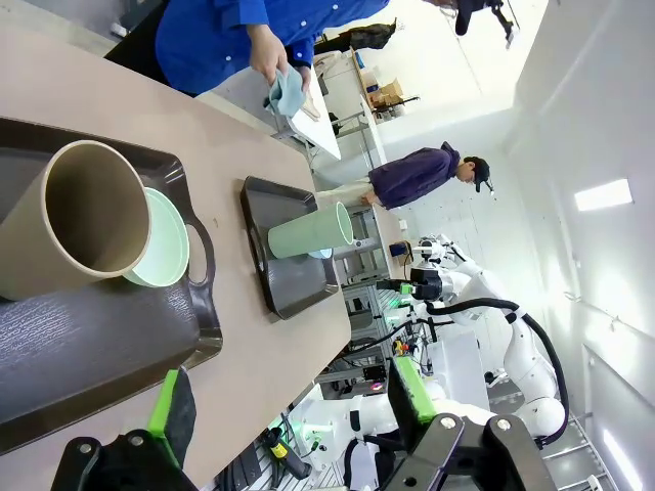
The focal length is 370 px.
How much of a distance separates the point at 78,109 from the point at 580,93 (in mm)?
3076

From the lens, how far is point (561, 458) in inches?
112.91

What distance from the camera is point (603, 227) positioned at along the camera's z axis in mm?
2407

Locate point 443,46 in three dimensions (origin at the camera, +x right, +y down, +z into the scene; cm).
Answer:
(157.3, -263.7, 404.9)

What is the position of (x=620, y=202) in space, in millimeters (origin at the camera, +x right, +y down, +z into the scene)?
(2159, -370, 2028)

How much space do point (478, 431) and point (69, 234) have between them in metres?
0.31

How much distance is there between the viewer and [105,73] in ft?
1.34

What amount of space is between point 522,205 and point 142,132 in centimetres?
503.0

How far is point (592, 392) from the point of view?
3.02 meters

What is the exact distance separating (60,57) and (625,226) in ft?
10.02

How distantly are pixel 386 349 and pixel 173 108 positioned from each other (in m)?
2.13

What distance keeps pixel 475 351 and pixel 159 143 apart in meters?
2.49

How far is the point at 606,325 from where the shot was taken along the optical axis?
257.4 centimetres

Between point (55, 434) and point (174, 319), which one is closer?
point (55, 434)

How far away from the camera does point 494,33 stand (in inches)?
145.99

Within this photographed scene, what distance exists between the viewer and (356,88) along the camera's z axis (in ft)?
13.32

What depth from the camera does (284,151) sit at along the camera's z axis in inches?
38.55

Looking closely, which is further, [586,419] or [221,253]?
[586,419]

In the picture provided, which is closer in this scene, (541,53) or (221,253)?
(221,253)

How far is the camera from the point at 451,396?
231.0 cm

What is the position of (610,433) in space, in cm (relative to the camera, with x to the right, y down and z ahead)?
(283.5, 175.6, 250.4)

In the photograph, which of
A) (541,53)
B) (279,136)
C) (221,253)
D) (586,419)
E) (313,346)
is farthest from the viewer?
(586,419)

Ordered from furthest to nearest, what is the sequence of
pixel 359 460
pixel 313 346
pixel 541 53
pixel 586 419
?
pixel 586 419 → pixel 541 53 → pixel 359 460 → pixel 313 346
